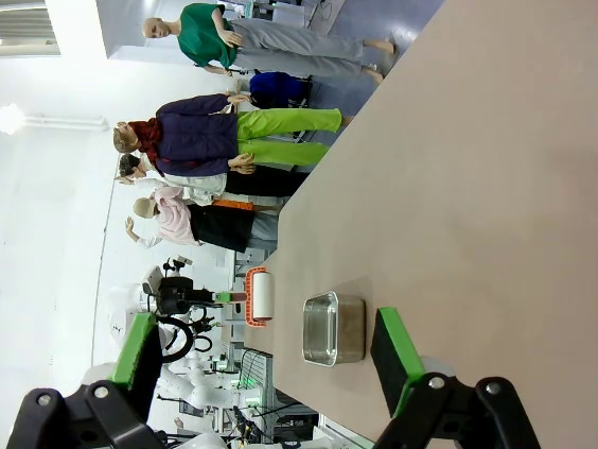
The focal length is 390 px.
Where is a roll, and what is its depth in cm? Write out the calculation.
Pixel: (263, 280)
Edge pixels: (263, 272), (263, 320)
Size in pixels = 320 − 272 = 48 px
Real size ≈ 10.4 cm
Distance = focal length × real size ÷ size in pixels = 390 × 10.4 ÷ 48 = 84.5 cm
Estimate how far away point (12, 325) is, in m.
3.89
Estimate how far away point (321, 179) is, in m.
0.93
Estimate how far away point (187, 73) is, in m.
4.14
